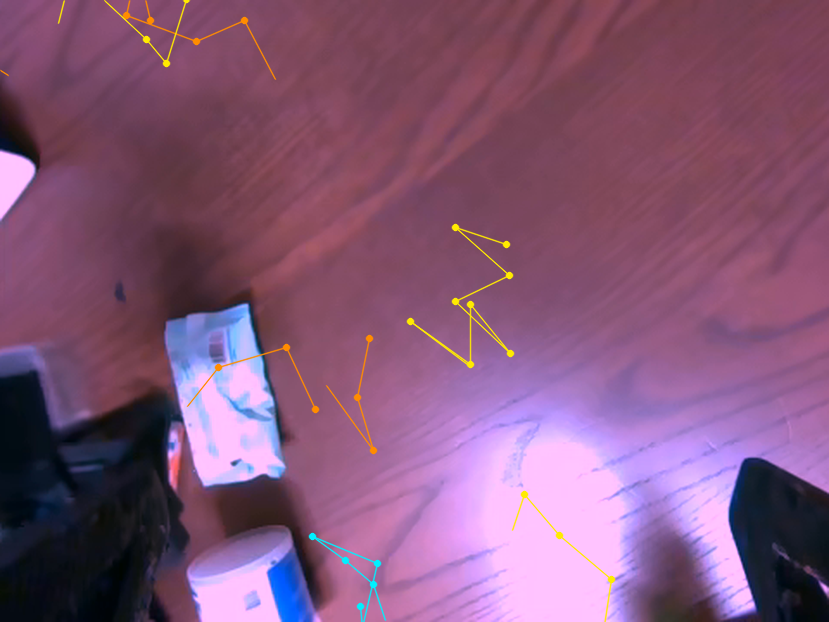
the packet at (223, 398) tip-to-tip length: 0.130 meters
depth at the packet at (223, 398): 0.411 meters
